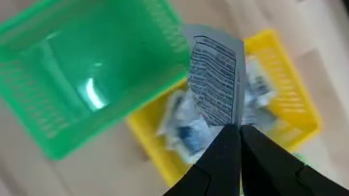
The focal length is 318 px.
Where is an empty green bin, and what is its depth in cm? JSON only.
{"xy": [82, 61], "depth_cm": 30.7}
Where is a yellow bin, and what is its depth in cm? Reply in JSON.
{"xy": [281, 105], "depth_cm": 34.4}
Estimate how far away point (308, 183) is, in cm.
6.9
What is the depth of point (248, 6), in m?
0.345
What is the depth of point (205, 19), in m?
0.334
